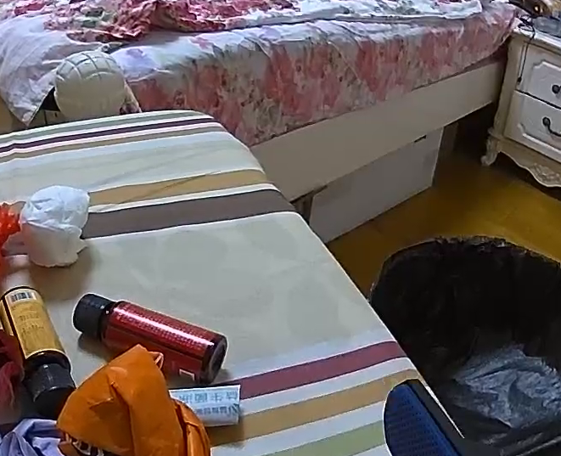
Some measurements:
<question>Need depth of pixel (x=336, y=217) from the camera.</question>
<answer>Roughly 1376 mm.</answer>
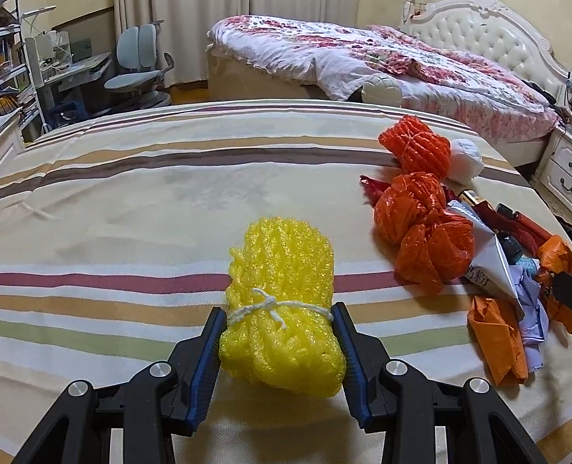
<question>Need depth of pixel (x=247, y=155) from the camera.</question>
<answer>Roughly 259 mm.</answer>
